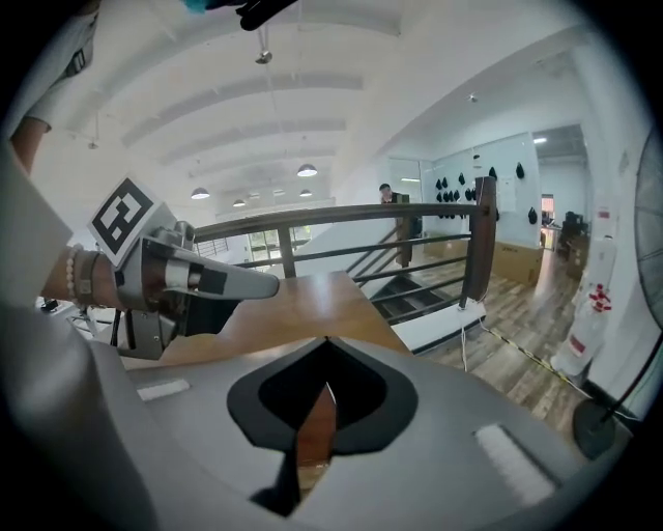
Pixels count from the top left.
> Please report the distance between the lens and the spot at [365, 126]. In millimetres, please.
Roughly 2511 mm.
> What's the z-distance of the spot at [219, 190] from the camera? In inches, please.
Looks like 206.8 in.
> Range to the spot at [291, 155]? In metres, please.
That's 4.416 m.
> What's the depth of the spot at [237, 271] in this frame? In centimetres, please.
The depth is 12.5 cm.
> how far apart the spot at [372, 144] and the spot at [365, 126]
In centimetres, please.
My estimate is 53.4 cm.
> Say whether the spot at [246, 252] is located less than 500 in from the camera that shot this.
Yes
